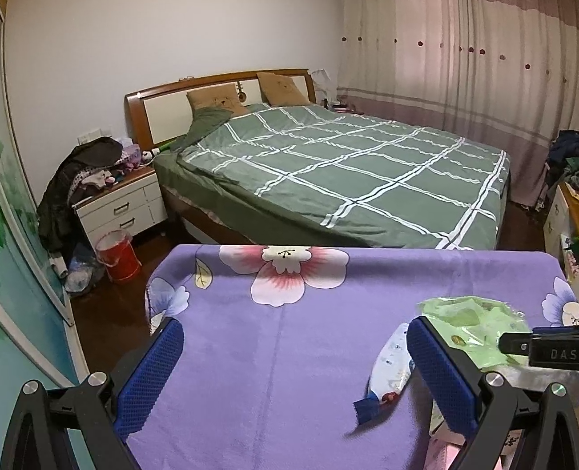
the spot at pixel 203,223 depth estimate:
1.37 metres
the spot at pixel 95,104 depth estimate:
1.38 metres
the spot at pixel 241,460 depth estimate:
0.16 metres
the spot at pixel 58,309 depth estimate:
1.00 metres
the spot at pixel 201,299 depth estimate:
0.32 metres
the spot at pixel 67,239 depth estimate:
1.27 metres
